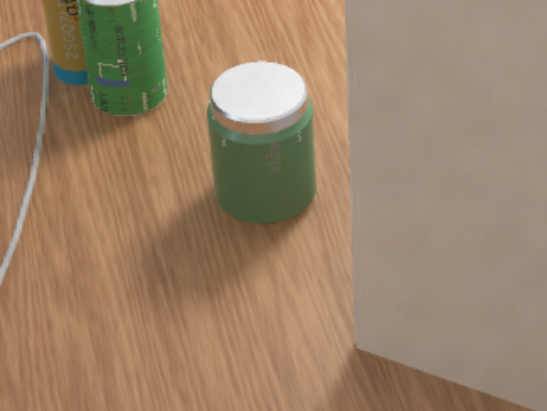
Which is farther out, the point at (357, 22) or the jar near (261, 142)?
The jar near (261, 142), it's more distant.
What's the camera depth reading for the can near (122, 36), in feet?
About 4.4 ft.
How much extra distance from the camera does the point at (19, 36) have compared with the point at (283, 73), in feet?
I'd say 0.7 ft.
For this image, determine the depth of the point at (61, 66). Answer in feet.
The camera is 4.7 ft from the point at (61, 66).
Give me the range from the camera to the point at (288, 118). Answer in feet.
4.1 ft from the camera.
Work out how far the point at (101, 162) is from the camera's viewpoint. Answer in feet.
Somewhere near 4.5 ft.
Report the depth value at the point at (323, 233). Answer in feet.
Approximately 4.2 ft.
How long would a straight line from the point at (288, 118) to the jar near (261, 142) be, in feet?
Around 0.1 ft.
